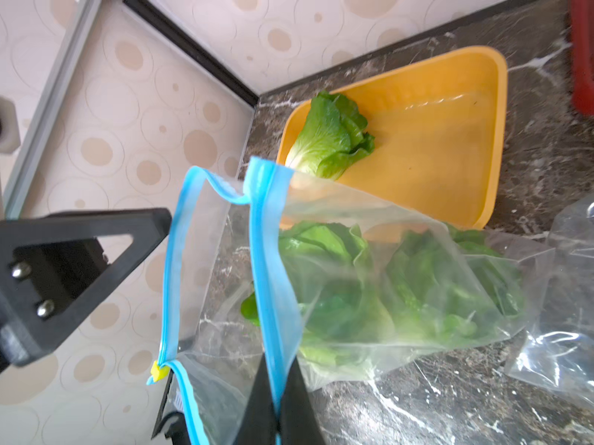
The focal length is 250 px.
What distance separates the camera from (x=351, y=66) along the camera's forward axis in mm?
564

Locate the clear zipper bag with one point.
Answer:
(405, 277)

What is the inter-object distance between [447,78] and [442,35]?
0.128 meters

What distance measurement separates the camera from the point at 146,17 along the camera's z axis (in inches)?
21.51

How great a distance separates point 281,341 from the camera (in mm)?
80

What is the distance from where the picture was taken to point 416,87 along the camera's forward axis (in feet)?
1.325

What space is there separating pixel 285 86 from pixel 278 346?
2.387 feet

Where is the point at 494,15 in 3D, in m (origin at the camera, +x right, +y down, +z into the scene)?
(0.298, -0.294, 0.401)

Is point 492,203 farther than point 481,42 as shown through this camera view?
No

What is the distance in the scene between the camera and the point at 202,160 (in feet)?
2.314

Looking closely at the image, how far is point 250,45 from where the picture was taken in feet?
2.011

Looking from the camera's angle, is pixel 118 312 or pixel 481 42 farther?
pixel 118 312

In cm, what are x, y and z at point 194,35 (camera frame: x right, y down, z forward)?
(-26.7, -45.1, 61.7)

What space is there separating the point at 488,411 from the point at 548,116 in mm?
335

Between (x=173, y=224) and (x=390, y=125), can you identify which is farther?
(x=390, y=125)

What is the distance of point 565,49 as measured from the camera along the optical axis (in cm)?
33.7

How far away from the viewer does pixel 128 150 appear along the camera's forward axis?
0.560 metres

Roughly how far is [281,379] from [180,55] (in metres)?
0.783
